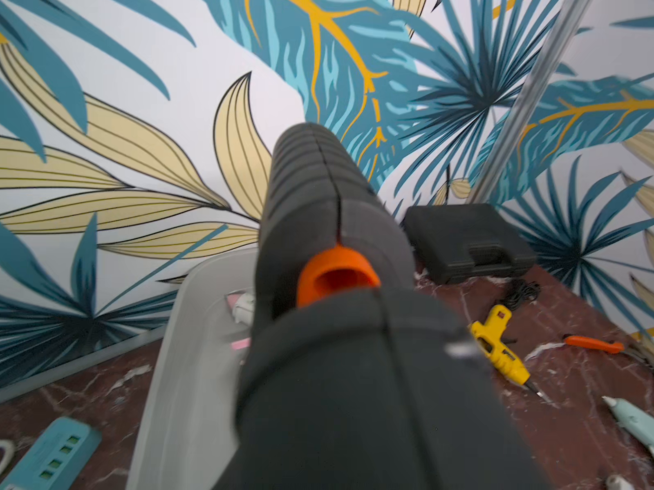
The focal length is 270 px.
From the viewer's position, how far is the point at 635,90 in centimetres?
47.7

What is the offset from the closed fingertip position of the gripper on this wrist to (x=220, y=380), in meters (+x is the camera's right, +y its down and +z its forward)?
(-0.157, 0.134, 0.308)

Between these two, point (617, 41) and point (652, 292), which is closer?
point (617, 41)

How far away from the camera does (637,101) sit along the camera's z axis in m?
0.479

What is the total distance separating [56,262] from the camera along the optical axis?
33.7 cm

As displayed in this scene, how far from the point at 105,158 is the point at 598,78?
0.821m

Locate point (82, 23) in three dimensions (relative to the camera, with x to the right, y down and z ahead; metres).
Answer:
(-0.207, -0.176, 0.237)

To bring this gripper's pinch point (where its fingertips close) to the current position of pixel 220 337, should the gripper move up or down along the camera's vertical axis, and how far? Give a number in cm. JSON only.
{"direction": "down", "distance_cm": 8.9}

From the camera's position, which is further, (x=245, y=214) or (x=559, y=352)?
(x=559, y=352)

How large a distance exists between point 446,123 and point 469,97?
0.063 metres

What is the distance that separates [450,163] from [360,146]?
11.53 inches

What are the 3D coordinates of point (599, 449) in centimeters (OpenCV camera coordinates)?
(40.0, 28.2, 39.4)

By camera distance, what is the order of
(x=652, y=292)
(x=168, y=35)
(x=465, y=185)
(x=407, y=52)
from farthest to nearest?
(x=465, y=185) → (x=652, y=292) → (x=407, y=52) → (x=168, y=35)

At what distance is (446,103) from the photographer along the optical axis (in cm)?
52.3

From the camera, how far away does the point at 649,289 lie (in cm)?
53.3

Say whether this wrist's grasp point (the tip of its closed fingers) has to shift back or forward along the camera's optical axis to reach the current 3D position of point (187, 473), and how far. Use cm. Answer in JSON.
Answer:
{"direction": "back", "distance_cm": 3.1}

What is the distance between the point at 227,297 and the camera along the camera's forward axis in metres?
0.482

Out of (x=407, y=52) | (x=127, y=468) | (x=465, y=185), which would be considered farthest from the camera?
(x=465, y=185)

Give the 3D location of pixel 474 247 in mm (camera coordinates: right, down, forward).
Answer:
(312, 4, 573)

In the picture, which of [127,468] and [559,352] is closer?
[127,468]

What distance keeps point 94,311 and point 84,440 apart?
0.502ft

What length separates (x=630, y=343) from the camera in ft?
1.719

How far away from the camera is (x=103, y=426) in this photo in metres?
0.360

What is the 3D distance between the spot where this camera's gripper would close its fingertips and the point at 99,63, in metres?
0.336

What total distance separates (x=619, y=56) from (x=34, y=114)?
0.855m

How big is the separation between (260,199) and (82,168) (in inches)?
8.14

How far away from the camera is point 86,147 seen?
0.943ft
